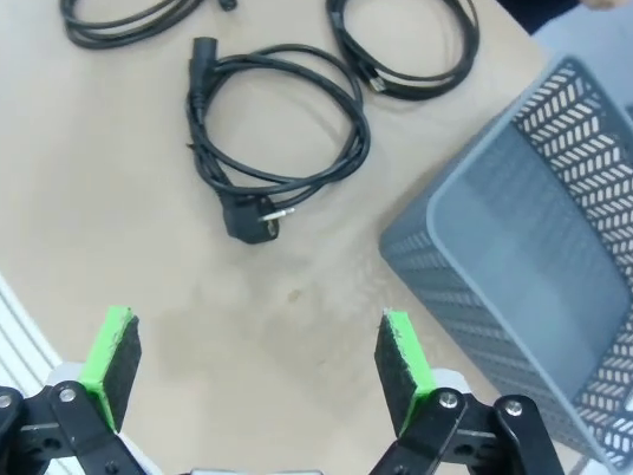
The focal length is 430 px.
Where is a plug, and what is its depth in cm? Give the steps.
Pixel: (250, 218)
Edge pixels: (257, 196), (257, 243)
Size in pixels = 243 - 196 = 47 px
Actual size ≈ 3.6 cm
Distance = focal length * actual size / size in pixels = 430 * 3.6 / 47 = 32.9 cm
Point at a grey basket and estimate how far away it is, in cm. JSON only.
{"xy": [534, 247], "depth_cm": 37.8}
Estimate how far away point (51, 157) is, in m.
0.34
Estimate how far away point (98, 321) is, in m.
0.32
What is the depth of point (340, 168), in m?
0.34
